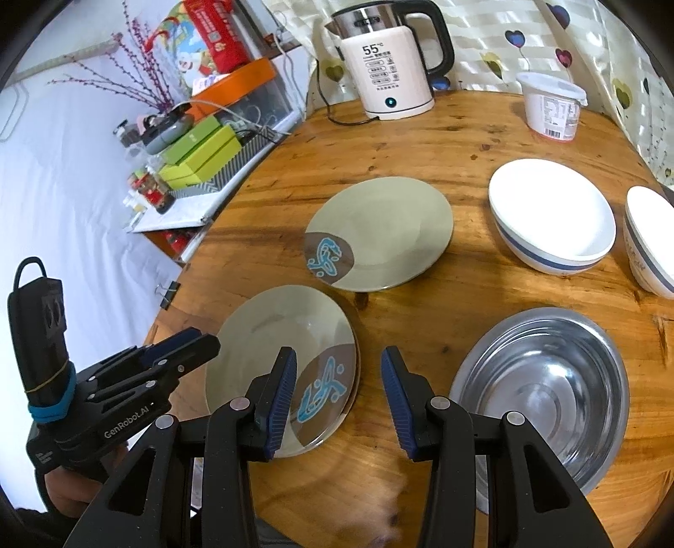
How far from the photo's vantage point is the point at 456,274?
204mm

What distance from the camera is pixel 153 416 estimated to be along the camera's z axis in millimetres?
103

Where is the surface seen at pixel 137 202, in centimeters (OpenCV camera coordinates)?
(-81.8, -34.3, 78.9)

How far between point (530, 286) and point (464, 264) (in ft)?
0.20

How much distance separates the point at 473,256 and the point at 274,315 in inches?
7.52

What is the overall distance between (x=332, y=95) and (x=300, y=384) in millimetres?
726

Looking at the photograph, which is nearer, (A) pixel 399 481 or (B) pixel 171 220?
(A) pixel 399 481

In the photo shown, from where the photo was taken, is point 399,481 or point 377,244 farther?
point 377,244

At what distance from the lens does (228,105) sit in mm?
512

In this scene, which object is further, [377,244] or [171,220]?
[171,220]

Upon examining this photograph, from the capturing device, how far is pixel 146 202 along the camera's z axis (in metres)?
0.80

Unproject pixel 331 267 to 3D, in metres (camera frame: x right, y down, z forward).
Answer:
(-0.005, -0.017, 0.237)

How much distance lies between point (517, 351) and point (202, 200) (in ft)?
2.08

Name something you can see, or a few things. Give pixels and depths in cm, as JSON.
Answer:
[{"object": "steel bowl", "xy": [543, 391], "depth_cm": 12.5}]

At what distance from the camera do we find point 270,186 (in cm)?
41.2

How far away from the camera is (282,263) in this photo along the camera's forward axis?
0.960 feet

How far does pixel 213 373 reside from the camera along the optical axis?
0.22m

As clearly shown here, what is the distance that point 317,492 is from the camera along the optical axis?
5.89 inches
